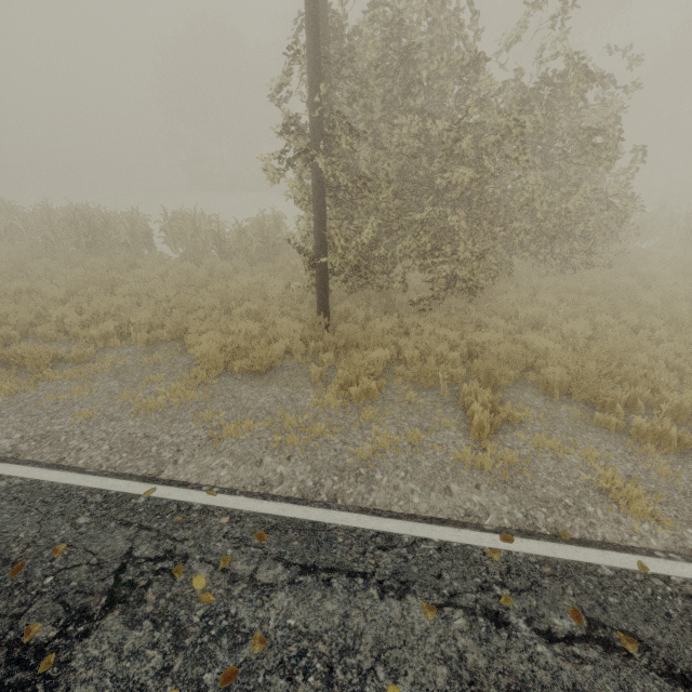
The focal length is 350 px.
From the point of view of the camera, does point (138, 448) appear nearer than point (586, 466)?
No

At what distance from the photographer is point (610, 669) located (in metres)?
2.68

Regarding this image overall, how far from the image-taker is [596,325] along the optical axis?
8273mm

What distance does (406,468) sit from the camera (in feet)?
15.3

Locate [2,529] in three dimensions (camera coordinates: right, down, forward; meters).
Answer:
(-3.71, 1.98, 3.74)

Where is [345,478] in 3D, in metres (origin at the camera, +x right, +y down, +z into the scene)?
(-0.01, 1.72, 4.50)

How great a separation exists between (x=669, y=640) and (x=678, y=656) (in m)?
0.11

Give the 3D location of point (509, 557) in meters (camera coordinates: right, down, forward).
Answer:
(1.64, 2.12, 3.47)

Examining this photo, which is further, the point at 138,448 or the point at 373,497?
the point at 138,448

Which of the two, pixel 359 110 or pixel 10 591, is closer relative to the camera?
pixel 10 591

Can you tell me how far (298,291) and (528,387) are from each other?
6578 mm

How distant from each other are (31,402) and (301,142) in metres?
6.92

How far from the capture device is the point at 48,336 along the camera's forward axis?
7.94 m

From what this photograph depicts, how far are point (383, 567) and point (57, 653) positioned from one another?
2.76m

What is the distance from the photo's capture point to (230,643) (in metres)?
2.83

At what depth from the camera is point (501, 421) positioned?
504cm

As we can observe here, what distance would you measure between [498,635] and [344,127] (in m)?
7.39

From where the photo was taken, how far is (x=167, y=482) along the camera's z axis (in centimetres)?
436

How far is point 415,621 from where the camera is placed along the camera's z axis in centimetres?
297

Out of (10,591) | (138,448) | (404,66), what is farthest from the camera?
(404,66)

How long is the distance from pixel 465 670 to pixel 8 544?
4544mm

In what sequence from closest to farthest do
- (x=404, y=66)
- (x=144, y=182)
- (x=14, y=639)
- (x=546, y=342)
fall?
(x=14, y=639) < (x=546, y=342) < (x=404, y=66) < (x=144, y=182)
